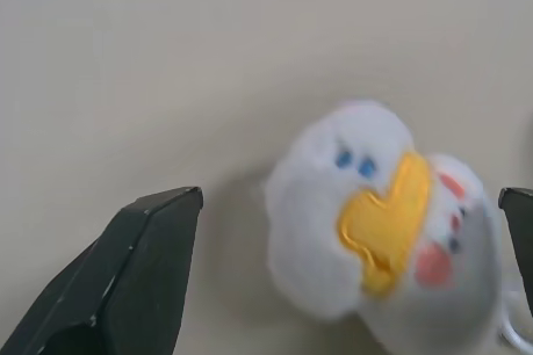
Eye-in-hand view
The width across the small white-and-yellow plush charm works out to 6.7 centimeters.
